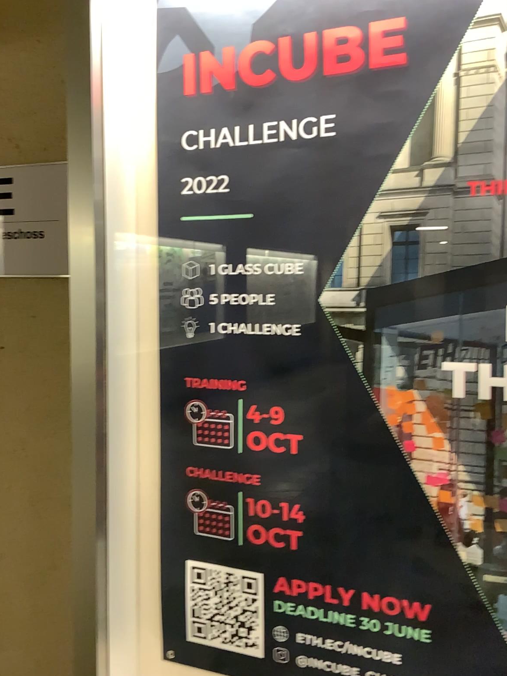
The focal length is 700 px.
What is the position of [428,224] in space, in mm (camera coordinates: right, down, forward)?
(247, -160, 986)

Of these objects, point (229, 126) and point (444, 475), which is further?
point (229, 126)

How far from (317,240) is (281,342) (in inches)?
6.6

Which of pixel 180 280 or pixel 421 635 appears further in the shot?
pixel 180 280

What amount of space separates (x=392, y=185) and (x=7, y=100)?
0.78 metres

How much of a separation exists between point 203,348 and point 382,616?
49 cm

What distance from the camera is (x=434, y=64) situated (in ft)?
3.17

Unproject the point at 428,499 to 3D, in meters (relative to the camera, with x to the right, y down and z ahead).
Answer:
(0.25, 0.23, 1.02)

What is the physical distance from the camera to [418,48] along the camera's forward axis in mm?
970

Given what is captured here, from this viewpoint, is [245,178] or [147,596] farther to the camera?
[147,596]

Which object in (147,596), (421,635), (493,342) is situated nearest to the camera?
(493,342)

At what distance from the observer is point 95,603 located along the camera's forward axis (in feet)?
3.76

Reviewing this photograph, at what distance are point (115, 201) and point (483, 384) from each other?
650mm

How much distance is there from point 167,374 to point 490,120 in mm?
629

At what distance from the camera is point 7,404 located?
1369 millimetres

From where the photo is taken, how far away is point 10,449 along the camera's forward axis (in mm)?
1376

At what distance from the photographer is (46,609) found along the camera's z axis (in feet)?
4.47

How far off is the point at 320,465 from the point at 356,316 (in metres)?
0.24

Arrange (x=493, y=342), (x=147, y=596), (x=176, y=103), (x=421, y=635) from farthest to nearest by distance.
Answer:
1. (x=147, y=596)
2. (x=176, y=103)
3. (x=421, y=635)
4. (x=493, y=342)

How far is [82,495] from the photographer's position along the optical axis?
1.12 meters

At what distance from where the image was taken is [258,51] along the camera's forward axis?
107cm

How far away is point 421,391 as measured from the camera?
101 cm

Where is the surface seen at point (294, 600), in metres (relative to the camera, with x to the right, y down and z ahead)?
(0.06, 0.41, 1.12)
